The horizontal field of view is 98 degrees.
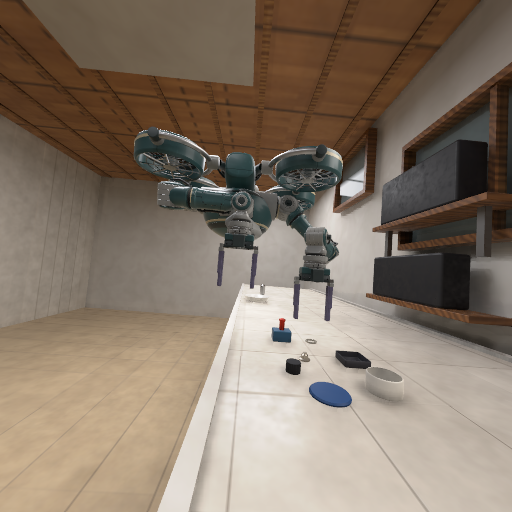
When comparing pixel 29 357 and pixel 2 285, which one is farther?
pixel 2 285

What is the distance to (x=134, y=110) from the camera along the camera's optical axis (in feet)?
9.581

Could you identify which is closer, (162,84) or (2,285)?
(162,84)

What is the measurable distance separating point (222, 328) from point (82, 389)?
8.483 feet

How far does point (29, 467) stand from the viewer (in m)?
1.299

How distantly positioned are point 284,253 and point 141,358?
3748 millimetres

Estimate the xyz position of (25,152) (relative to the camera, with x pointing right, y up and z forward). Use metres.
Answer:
(-3.841, 1.725, 3.642)

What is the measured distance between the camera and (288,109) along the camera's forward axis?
267.1 cm

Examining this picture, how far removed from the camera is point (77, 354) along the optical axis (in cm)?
279.7

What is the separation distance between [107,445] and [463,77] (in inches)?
142.36

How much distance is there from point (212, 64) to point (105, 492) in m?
3.285

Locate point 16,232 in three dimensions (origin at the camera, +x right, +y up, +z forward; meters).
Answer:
(-3.953, 0.388, 3.607)

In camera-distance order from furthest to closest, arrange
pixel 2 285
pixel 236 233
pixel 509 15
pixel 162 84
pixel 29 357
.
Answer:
pixel 2 285
pixel 29 357
pixel 162 84
pixel 509 15
pixel 236 233

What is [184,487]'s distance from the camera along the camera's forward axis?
319 millimetres

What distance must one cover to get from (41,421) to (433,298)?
290.7 centimetres

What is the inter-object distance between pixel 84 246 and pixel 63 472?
501.7 cm

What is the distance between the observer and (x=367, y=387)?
660mm

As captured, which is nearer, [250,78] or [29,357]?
[250,78]

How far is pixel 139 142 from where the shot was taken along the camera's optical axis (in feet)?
2.282

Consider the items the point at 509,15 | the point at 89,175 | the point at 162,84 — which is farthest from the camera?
the point at 89,175

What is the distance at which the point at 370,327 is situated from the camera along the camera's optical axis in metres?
1.498

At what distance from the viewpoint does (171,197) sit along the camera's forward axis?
2.052 feet

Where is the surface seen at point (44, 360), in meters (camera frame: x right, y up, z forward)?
(-2.492, -1.231, 2.575)
